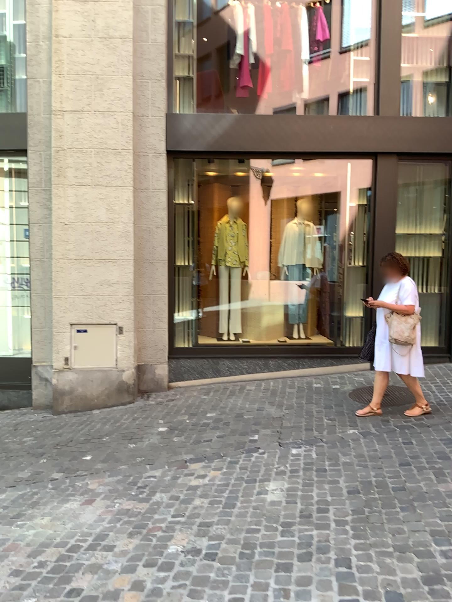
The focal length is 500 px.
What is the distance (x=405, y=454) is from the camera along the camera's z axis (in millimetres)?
3924

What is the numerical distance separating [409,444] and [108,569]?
2597 millimetres

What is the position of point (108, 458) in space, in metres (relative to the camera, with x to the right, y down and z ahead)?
(-1.04, 1.40, 4.42)

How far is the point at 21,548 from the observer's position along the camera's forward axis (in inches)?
117

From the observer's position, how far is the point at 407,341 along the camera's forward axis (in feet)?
15.6

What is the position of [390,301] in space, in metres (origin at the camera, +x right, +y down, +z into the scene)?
(1.53, 0.02, 4.68)

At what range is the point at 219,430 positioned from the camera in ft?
16.0

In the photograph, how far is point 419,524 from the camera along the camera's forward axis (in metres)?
2.84

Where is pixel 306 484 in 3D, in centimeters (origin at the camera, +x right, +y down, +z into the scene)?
(55, 128, 348)

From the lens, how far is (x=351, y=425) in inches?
186

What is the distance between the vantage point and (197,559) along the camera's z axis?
2.66 metres

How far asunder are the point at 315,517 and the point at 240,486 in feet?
2.27

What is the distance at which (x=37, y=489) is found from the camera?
3904mm

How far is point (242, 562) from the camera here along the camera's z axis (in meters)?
2.59
